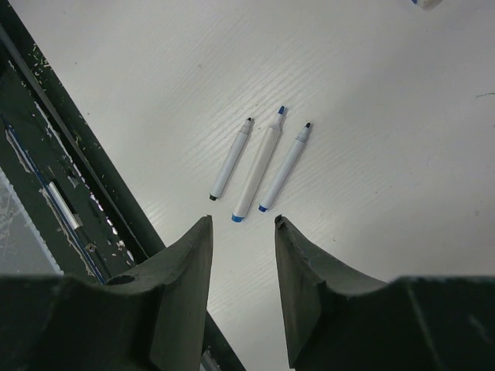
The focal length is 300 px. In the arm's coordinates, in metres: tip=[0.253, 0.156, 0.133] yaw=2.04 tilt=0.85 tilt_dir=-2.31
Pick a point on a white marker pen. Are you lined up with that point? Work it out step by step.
White marker pen: at (237, 144)
Where the gripper would land, going straight down: (297, 191)
Offset right in the picture: about -0.053 m
Offset up in the picture: about 0.041 m
Picture right, in the arm's axes = (cos(yaw), sin(yaw)) = (cos(2.04), sin(2.04)) = (-0.452, 0.892)
Picture up, in the arm's axes = (-sin(yaw), cos(yaw)) = (-0.892, -0.452)
Move = offset right * picture right + offset up * picture up = -0.053 * (-0.452, 0.892) + 0.041 * (-0.892, -0.452) = (-0.013, -0.066) m
Target = tip + move = (0.253, 0.156) + (-0.013, -0.066) = (0.240, 0.090) m
Distance to move = sqrt((-0.013)^2 + (-0.066)^2) = 0.067 m
Lined up (within 0.02 m)? 0.067 >= 0.02, so no
